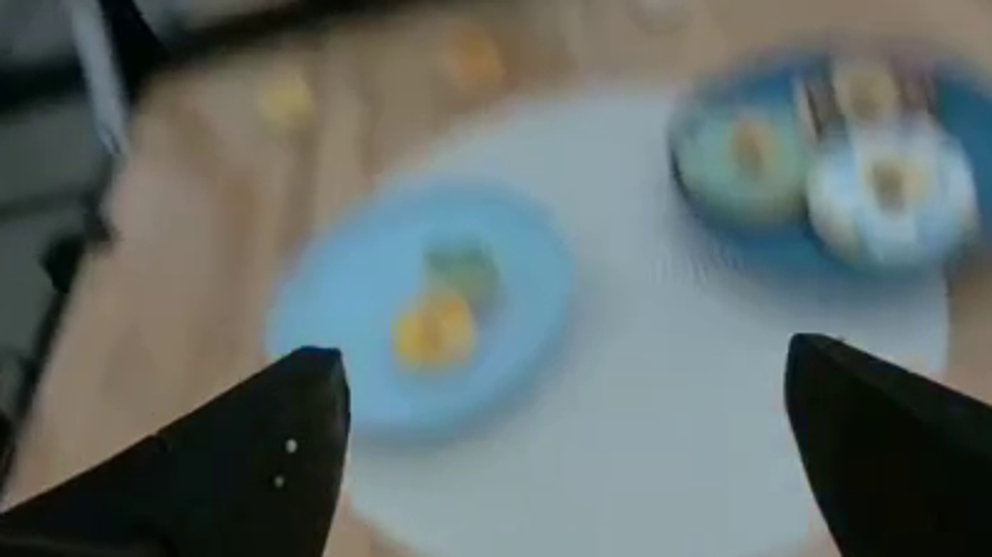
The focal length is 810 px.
(1) Does the tiny green donut seen at (742, 145) stretch wider than 40 millimeters? True or false?
Solution: true
(2) With the gripper opened to 88 millimeters, will the tiny yellow donut seen at (431, 334) fit between the fingers? True or false?
Solution: true
(3) What's the distance to the tiny green donut seen at (742, 145) from the camera position?
Solution: 466 millimeters
(4) Depth to the tiny yellow donut seen at (431, 334), please.
Solution: 449 millimeters
